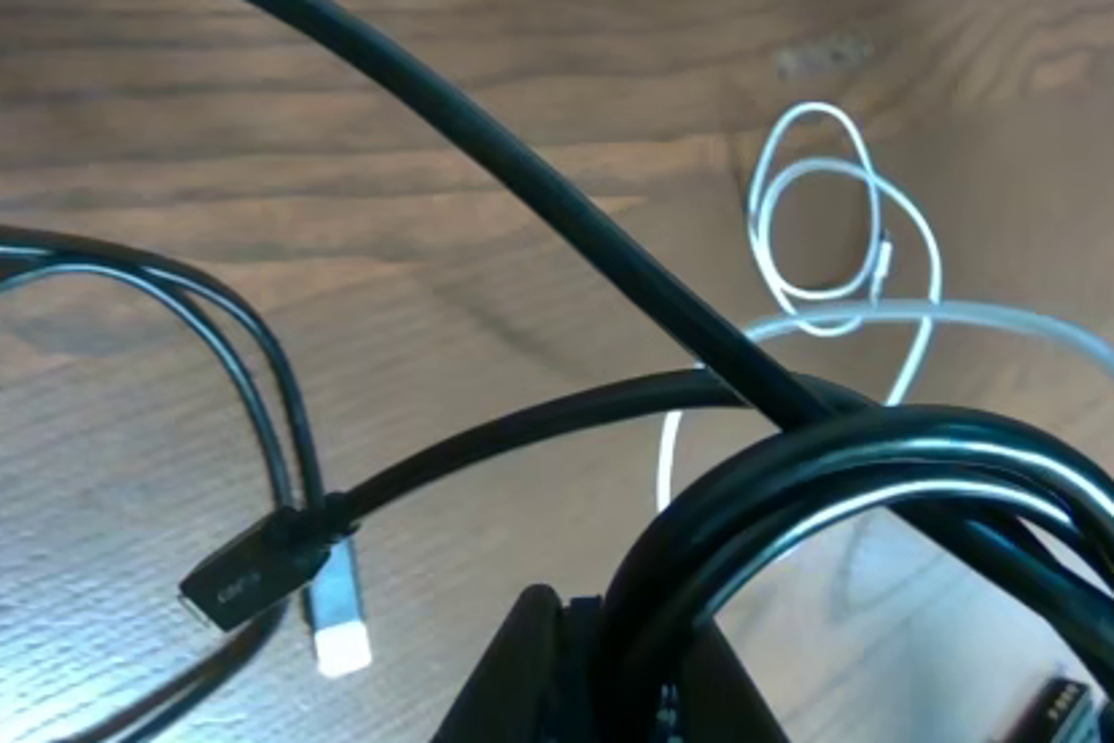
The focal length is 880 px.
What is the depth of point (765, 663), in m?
0.387
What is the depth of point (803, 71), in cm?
40.9
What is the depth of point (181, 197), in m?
0.229
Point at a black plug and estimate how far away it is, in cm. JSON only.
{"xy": [267, 563], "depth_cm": 24.2}
